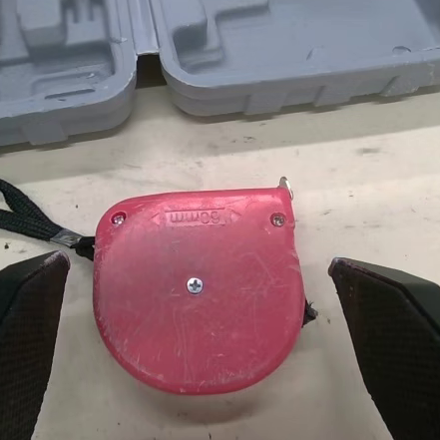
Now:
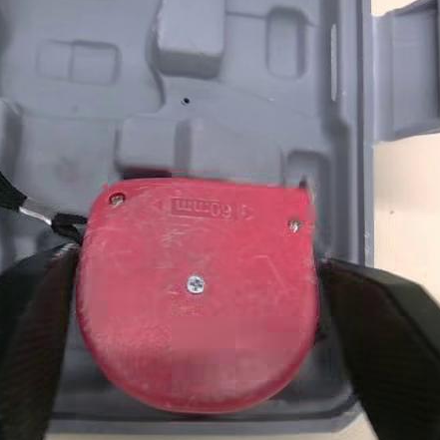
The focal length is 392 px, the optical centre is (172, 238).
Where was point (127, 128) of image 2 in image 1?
out of view
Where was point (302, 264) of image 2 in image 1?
moved
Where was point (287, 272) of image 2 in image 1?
moved
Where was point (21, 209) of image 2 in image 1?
moved
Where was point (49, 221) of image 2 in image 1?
moved
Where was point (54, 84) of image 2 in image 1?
out of view
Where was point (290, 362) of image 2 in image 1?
moved
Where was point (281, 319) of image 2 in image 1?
moved
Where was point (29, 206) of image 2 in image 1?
moved
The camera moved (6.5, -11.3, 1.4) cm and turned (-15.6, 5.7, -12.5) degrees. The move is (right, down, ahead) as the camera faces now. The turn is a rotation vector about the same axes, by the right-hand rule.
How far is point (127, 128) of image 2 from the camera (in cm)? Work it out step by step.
Match in image 1: out of view, so can't triangulate
Depth ≈ 11.3 cm
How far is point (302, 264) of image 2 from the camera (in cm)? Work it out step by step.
Match in image 1: it moved, so can't triangulate
Depth ≈ 9.6 cm
